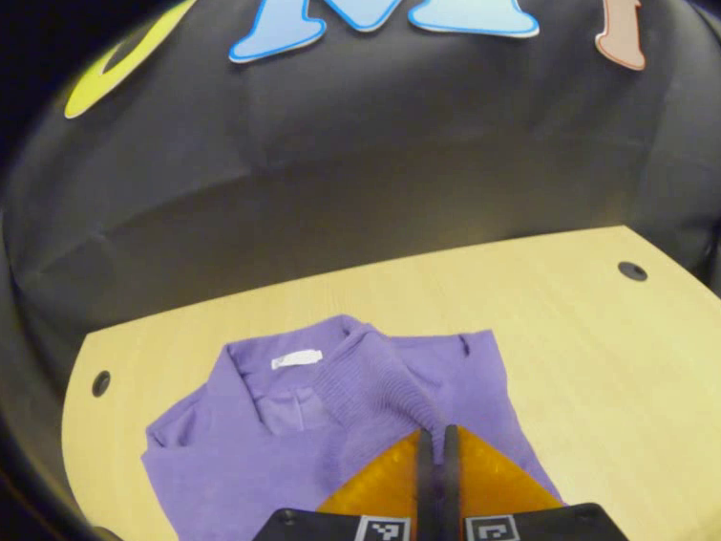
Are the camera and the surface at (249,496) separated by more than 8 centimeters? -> Yes
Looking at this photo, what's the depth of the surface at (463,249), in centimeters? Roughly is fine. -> 47
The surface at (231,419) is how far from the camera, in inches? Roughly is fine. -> 10
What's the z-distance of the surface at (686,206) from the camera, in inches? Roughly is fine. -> 15
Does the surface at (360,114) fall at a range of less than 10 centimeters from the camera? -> No
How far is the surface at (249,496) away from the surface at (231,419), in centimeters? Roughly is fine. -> 10
